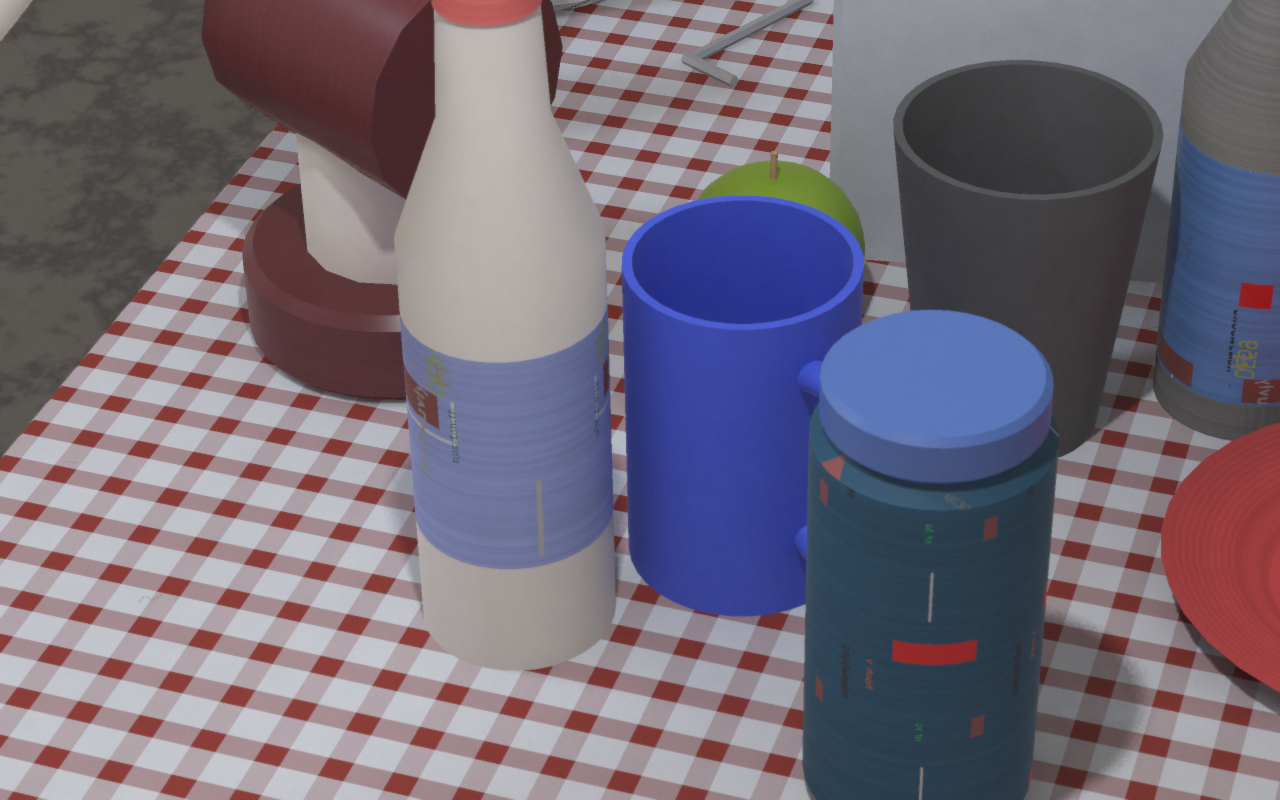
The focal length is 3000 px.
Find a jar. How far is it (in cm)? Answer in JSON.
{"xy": [927, 560], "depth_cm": 77.9}
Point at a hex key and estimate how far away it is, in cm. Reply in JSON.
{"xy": [735, 37], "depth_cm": 121.2}
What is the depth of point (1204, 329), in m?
0.977
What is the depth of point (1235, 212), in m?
0.947
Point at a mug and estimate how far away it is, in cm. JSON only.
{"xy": [729, 393], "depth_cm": 87.8}
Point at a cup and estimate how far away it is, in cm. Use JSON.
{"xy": [1029, 240], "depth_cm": 92.3}
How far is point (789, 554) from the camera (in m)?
0.918
